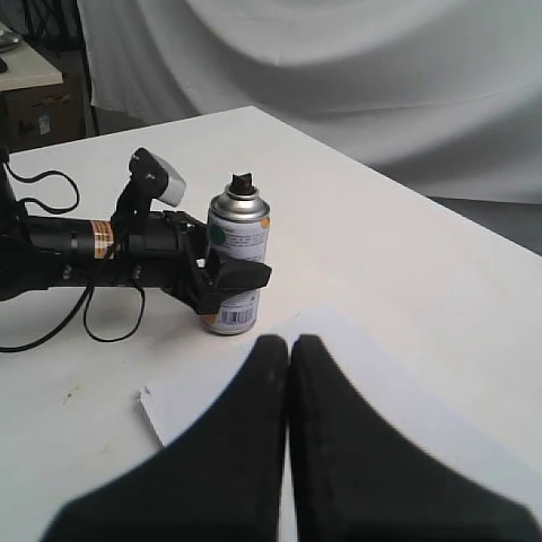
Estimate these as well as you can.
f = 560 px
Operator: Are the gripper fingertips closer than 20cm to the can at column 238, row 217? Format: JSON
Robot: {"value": false}
